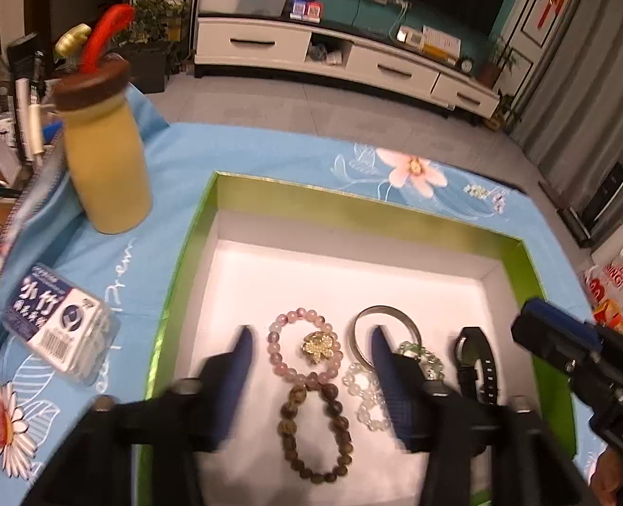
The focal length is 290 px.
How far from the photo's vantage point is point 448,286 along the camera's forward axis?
26.5 cm

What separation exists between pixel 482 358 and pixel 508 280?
3.57 inches

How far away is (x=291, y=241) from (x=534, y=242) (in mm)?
390

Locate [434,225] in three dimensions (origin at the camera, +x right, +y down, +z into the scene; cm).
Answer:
(9.6, -2.1, 21.5)

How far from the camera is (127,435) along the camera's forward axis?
0.188 ft

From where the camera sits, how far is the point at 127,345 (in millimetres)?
169

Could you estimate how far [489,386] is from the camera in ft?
0.593

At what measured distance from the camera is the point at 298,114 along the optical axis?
1.302m

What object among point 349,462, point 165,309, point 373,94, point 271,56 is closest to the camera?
point 165,309

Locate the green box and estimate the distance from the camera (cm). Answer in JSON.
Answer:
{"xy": [176, 288], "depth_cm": 13.3}

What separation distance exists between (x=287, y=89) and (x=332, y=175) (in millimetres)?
1397

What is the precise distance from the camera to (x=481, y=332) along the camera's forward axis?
0.212 metres

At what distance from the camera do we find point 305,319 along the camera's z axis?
21.3 cm

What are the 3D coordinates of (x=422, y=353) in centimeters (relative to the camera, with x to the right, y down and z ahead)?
(8.8, 8.0, 21.2)

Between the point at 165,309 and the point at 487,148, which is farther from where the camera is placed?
the point at 487,148

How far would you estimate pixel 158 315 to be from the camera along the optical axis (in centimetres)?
18.8

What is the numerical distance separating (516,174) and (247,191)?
2.117 metres

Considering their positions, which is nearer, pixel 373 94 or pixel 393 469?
pixel 393 469
